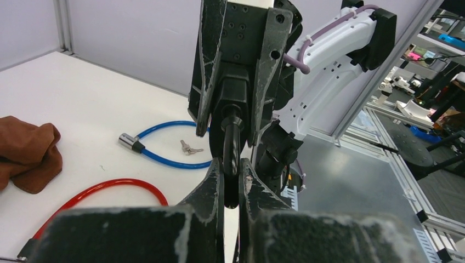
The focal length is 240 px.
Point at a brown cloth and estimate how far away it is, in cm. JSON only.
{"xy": [31, 161], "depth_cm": 40.9}
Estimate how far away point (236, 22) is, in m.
0.206
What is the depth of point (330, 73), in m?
0.475
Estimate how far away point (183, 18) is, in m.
0.726
